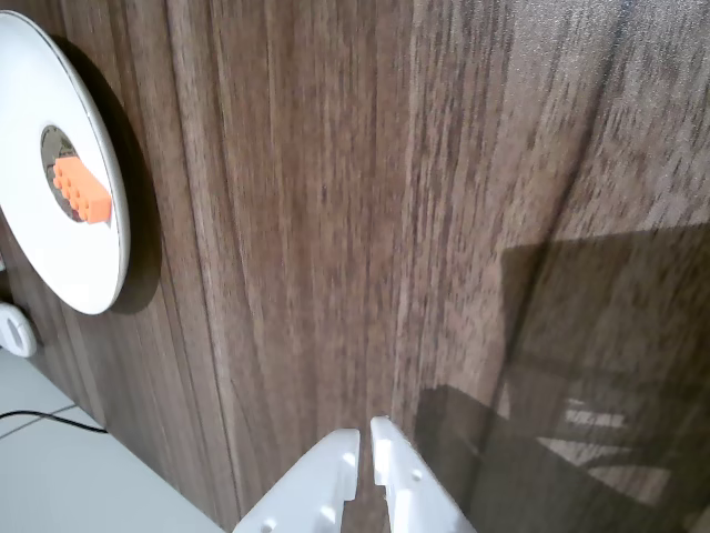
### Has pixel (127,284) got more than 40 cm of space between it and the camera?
no

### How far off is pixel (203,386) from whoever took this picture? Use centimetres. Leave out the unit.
23.7

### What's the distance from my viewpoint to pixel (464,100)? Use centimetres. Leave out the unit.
9.9

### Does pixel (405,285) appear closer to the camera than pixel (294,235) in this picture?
yes

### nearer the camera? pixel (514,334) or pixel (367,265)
pixel (514,334)

